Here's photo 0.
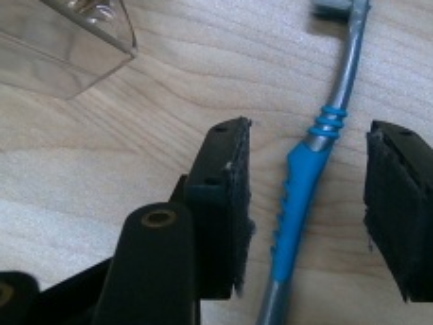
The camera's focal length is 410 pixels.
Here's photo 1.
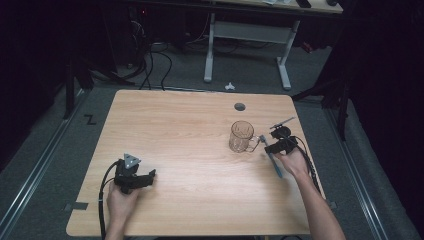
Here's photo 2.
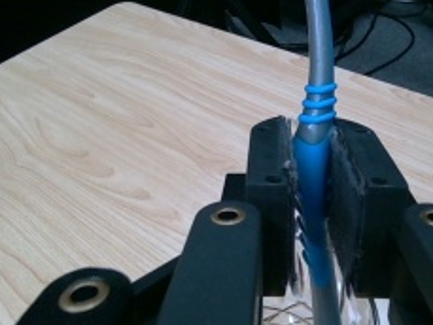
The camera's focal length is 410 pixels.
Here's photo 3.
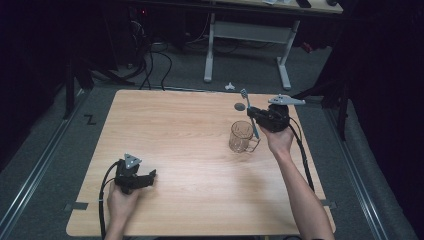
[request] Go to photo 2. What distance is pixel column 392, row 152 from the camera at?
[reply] around 33.2 centimeters
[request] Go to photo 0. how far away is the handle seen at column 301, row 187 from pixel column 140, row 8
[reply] around 7.7 centimeters
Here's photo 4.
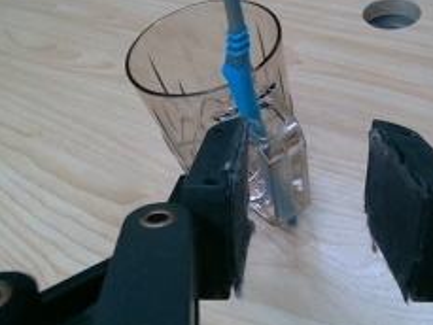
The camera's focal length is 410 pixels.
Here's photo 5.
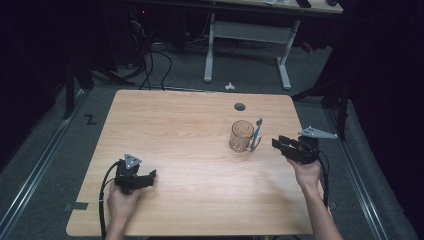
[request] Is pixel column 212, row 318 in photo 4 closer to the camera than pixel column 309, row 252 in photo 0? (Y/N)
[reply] N
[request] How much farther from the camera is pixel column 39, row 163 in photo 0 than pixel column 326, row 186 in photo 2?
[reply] 3.8 centimeters
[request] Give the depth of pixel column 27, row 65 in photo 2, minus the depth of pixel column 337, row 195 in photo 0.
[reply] 42.9 centimeters
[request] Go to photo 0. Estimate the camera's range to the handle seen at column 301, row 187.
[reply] around 11.2 centimeters
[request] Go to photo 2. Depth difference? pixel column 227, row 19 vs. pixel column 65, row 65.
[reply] around 115.9 centimeters
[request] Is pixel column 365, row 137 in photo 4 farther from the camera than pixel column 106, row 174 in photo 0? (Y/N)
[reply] Y
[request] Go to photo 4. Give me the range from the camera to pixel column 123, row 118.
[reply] around 33.9 centimeters
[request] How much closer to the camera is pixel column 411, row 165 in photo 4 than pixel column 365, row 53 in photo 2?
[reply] 150.6 centimeters
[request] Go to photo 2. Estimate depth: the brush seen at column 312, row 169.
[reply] around 9.6 centimeters
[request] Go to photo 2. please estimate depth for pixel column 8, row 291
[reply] around 31.9 centimeters
